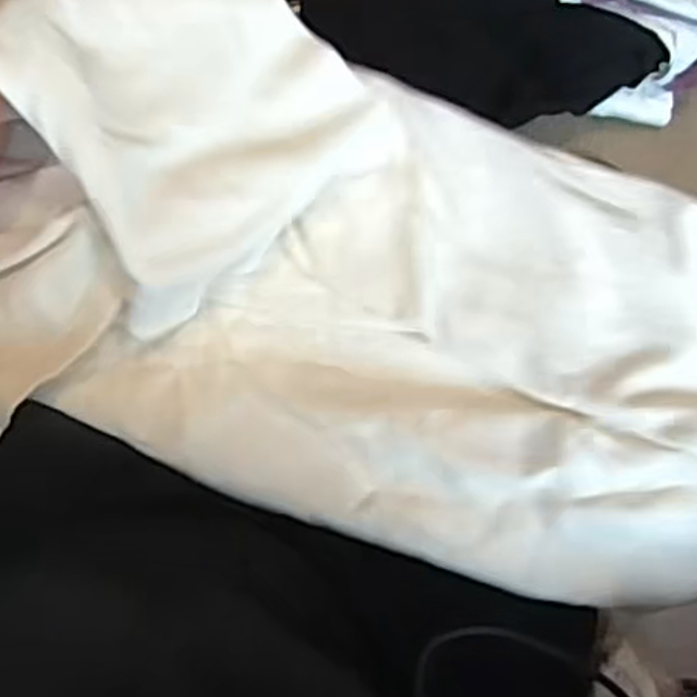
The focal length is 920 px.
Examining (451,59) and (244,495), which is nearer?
(244,495)

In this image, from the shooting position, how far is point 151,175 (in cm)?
42.9

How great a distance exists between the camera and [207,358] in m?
0.49

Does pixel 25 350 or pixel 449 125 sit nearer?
pixel 25 350

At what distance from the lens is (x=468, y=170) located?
52.4 centimetres

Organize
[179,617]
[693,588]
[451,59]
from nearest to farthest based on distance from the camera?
[179,617], [693,588], [451,59]

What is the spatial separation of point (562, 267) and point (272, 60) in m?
0.19

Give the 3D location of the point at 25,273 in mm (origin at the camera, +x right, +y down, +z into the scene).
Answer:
(-162, -38, 455)

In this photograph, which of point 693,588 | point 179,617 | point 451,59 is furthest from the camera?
point 451,59

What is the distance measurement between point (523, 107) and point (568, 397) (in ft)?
2.11

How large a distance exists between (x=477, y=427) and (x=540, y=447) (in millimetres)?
34

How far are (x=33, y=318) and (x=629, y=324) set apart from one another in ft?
1.04

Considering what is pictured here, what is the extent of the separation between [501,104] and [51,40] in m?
0.72

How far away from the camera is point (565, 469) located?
0.49 m

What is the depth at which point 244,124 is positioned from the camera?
45.9 centimetres

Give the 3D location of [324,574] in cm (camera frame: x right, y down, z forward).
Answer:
(-1.4, 12.6, 52.4)

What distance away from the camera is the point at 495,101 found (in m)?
1.05

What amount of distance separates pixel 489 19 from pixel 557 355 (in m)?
0.66

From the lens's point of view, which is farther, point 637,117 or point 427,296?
point 637,117

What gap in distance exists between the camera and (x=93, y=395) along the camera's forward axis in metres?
0.47

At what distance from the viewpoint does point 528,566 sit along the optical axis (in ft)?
1.63

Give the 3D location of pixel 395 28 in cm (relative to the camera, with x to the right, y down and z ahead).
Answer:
(5.4, -36.9, 103.9)

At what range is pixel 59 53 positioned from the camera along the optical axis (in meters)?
0.42
